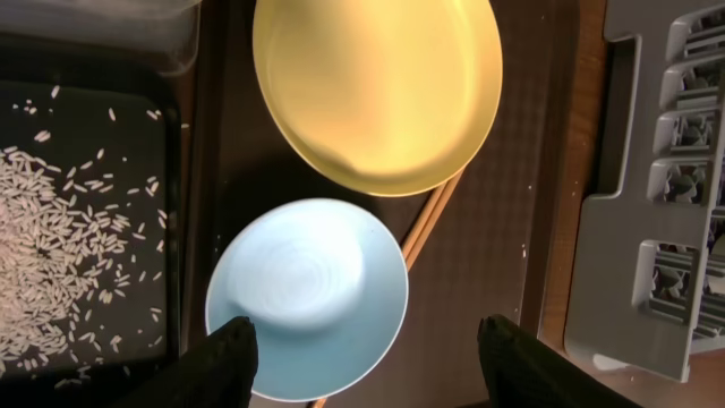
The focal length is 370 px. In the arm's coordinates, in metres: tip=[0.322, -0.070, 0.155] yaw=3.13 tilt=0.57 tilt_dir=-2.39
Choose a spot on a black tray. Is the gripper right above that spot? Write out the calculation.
Black tray: pixel (102, 83)
Where the gripper would land: (262, 238)
Offset right in the image ~ -0.084 m
Offset up in the image ~ 0.089 m
Image right, in the arm's axes = (cos(yaw), sin(yaw)) = (cos(3.13), sin(3.13)) = (-1.000, 0.012)
Image up, in the arm's axes = (-sin(yaw), cos(yaw)) = (-0.012, -1.000)
Move = offset right * image right + offset up * image up = -0.084 * (-1.000, 0.012) + 0.089 * (-0.012, -1.000) = (0.083, -0.090) m
Target = tip + move = (0.322, -0.070) + (0.083, -0.090) = (0.405, -0.160) m
Distance to move = sqrt(0.083**2 + (-0.090)**2) = 0.122 m
Lined up (within 0.02 m)? 0.122 >= 0.02, so no
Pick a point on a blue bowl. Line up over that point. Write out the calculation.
Blue bowl: pixel (310, 272)
Where the gripper would land: (262, 238)
Offset right in the image ~ 0.032 m
Offset up in the image ~ -0.026 m
Image right, in the arm's axes = (cos(yaw), sin(yaw)) = (cos(3.13), sin(3.13)) = (-1.000, 0.012)
Image up, in the arm's axes = (-sin(yaw), cos(yaw)) = (-0.012, -1.000)
Move = offset right * image right + offset up * image up = 0.032 * (-1.000, 0.012) + (-0.026) * (-0.012, -1.000) = (-0.032, 0.026) m
Target = tip + move = (0.322, -0.070) + (-0.032, 0.026) = (0.290, -0.044) m
Distance to move = sqrt((-0.032)**2 + 0.026**2) = 0.041 m
Lined up to begin with (within 0.02 m)? 0.041 >= 0.02, so no
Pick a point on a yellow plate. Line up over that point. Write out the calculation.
Yellow plate: pixel (378, 68)
Where the gripper would land: (262, 238)
Offset right in the image ~ 0.082 m
Offset up in the image ~ 0.117 m
Image right, in the arm's axes = (cos(yaw), sin(yaw)) = (cos(3.13), sin(3.13)) = (-1.000, 0.012)
Image up, in the arm's axes = (-sin(yaw), cos(yaw)) = (-0.012, -1.000)
Move = offset right * image right + offset up * image up = 0.082 * (-1.000, 0.012) + 0.117 * (-0.012, -1.000) = (-0.083, -0.116) m
Target = tip + move = (0.322, -0.070) + (-0.083, -0.116) = (0.239, -0.186) m
Distance to move = sqrt((-0.083)**2 + (-0.116)**2) = 0.143 m
Lined up to begin with (within 0.02 m)? 0.143 >= 0.02, so no
